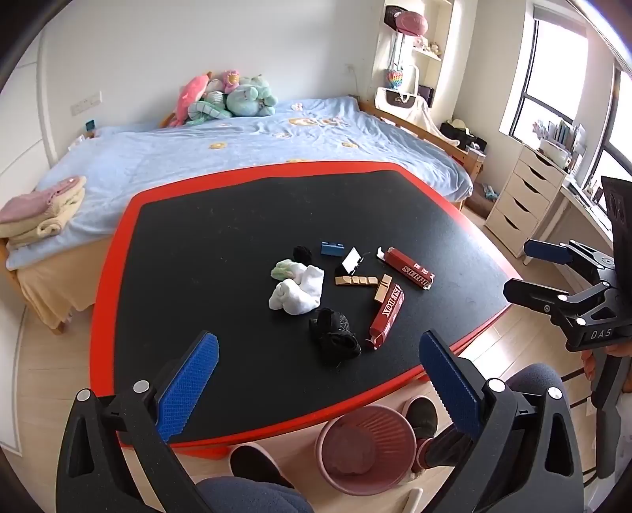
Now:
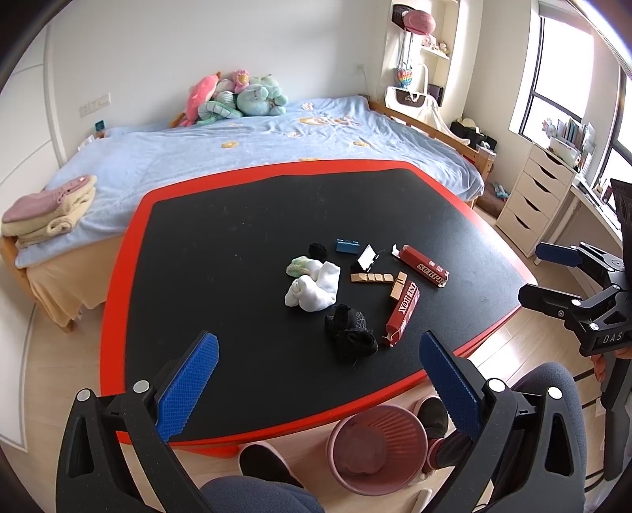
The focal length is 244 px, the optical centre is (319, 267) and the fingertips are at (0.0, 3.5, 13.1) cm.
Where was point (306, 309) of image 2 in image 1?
[290, 313]
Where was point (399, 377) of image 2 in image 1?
[384, 379]
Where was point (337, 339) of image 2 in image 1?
[321, 342]
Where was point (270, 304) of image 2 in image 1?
[256, 307]
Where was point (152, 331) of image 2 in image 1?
[141, 333]
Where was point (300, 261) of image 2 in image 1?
[284, 265]
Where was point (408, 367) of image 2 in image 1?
[393, 369]
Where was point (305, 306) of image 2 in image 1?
[289, 309]
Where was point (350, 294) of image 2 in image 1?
[334, 297]
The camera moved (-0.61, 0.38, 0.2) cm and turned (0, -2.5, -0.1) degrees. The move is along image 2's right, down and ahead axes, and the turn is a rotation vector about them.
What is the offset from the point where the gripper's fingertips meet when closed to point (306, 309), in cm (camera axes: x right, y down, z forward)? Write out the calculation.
In image 1: (290, 313)
Lens distortion: small
With the camera's turn undone = (290, 313) rotated by (0, 2.5, 0.1) degrees = (301, 313)
Parallax in x = 301 - 306 = -5 px, too small to triangulate
Estimated depth ≈ 26.5 cm
Right of the camera = (x - centre x) × depth / focal length = (306 - 319) × 26.5 / 244 = -1.4 cm
Down from the camera = (y - centre y) × depth / focal length = (309 - 267) × 26.5 / 244 = 4.6 cm
From the fingertips = (right, down, depth) - fingertips = (-1.4, 4.6, 26.5) - (0.0, 3.5, 13.1) = (-1.4, 1.1, 13.4) cm
Between the fingers? no
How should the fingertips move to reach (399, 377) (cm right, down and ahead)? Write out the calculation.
In image 1: (384, 379)
Lens distortion: too large to triangulate
Estimated depth ≈ 23.0 cm
Right of the camera ≈ 8.5 cm
Down from the camera ≈ 11.7 cm
From the fingertips = (right, down, depth) - fingertips = (8.5, 11.7, 23.0) - (0.0, 3.5, 13.1) = (8.5, 8.2, 9.9) cm
Between the fingers? no
